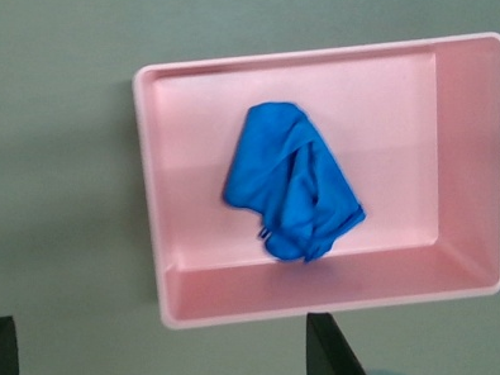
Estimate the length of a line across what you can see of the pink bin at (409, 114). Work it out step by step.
Real size ≈ 25.0 cm
Opposite edges: (318, 51), (344, 309)
Apparent size = sqrt((344 - 318)^2 + (309 - 51)^2) = 259 px
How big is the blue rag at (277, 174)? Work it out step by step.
Real size ≈ 16.2 cm
Opposite edges: (244, 127), (330, 249)
Apparent size = sqrt((330 - 244)^2 + (249 - 127)^2) = 149 px
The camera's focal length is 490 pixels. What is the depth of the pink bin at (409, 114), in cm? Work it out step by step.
Depth = focal length * real size / apparent size = 490 * 25.0 / 259 = 47.3 cm
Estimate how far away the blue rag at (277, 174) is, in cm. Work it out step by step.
Depth = focal length * real size / apparent size = 490 * 16.2 / 149 = 53.3 cm
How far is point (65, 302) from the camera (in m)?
0.552
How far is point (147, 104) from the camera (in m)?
0.476
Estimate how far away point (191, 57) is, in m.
0.507
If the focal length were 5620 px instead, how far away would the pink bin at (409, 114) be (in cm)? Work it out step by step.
Depth = focal length * real size / apparent size = 5620 * 25.0 / 259 = 542.5 cm
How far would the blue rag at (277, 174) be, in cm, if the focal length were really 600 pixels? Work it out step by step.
Depth = focal length * real size / apparent size = 600 * 16.2 / 149 = 65.2 cm
